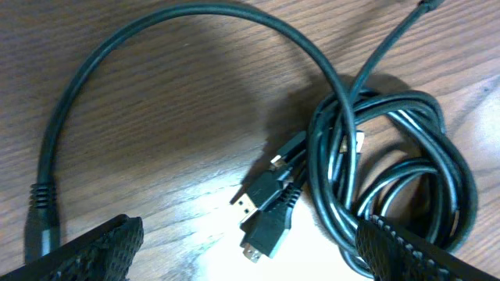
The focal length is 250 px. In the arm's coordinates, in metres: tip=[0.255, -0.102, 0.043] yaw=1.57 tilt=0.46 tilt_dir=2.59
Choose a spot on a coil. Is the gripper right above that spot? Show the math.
Coil: pixel (394, 159)
Spot straight below the gripper: (226, 192)
Offset right in the image ≈ 0.118 m
Offset up in the image ≈ 0.016 m
Image right, in the arm's axes = (cos(yaw), sin(yaw)) = (cos(1.57), sin(1.57)) = (0.001, 1.000)
Image up, in the arm's axes = (-sin(yaw), cos(yaw)) = (-1.000, 0.001)
Move = offset right × image right + offset up × image up = 0.118 × (0.001, 1.000) + 0.016 × (-1.000, 0.001) = (-0.016, 0.118) m
New position = tip + move = (0.255, -0.102) + (-0.016, 0.118) = (0.239, 0.016) m
Length of the move = √((-0.016)² + 0.118²) = 0.119 m
Lined up (within 0.02 m)? 0.119 ≥ 0.02, so no
